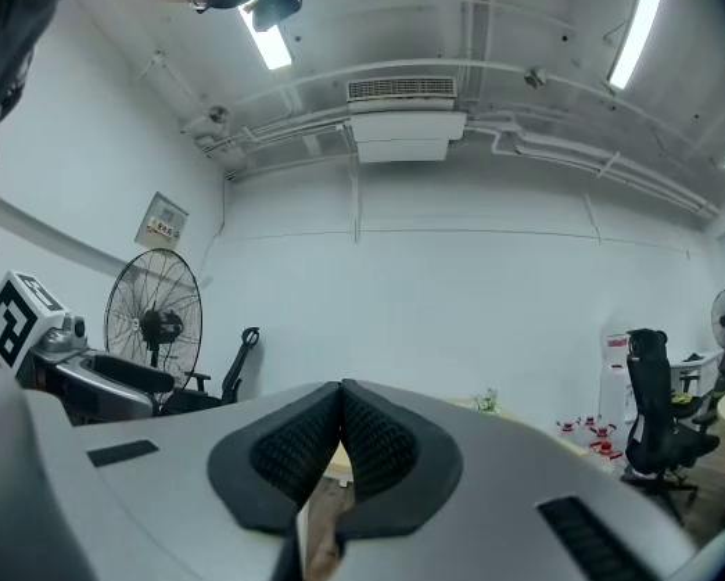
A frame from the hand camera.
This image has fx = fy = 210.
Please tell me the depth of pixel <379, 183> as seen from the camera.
That's 198.4 cm.
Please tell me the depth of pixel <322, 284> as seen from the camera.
That's 178.1 cm.
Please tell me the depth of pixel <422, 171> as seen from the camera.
That's 194.5 cm.
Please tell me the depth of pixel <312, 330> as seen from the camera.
That's 168.8 cm.
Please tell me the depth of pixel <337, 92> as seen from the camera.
That's 152.8 cm.
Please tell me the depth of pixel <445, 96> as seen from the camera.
That's 117.7 cm.
